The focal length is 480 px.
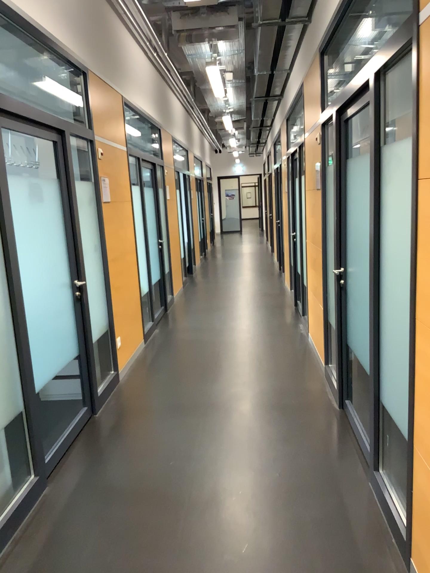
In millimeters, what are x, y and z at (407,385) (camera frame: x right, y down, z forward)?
(807, 437, 2000)

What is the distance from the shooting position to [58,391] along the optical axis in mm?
3811

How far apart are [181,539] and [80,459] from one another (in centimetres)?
99

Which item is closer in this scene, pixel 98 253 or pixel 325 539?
pixel 325 539

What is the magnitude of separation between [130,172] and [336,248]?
232 centimetres

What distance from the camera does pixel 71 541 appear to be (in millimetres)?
2256

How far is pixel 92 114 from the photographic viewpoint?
3988 millimetres

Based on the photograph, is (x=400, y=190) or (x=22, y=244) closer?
(x=400, y=190)

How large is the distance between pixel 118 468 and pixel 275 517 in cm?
100

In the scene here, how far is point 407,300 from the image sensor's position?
1992 mm

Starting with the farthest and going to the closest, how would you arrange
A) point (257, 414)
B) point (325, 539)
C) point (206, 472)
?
point (257, 414), point (206, 472), point (325, 539)

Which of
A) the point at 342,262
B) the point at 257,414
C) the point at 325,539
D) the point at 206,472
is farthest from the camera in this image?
the point at 342,262

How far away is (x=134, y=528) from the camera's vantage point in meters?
2.32

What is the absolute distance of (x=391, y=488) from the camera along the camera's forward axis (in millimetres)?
2078

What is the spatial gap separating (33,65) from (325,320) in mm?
3382

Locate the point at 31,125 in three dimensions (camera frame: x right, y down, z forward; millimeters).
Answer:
(-1070, -907, 2807)

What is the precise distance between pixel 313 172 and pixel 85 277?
79.0 inches

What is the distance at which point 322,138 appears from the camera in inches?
147

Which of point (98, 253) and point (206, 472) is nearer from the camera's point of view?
point (206, 472)

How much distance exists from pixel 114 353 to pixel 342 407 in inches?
79.0

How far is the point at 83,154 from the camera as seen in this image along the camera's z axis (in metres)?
3.77

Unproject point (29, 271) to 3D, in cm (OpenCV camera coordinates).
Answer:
(-150, -8, 388)

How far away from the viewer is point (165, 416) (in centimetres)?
348
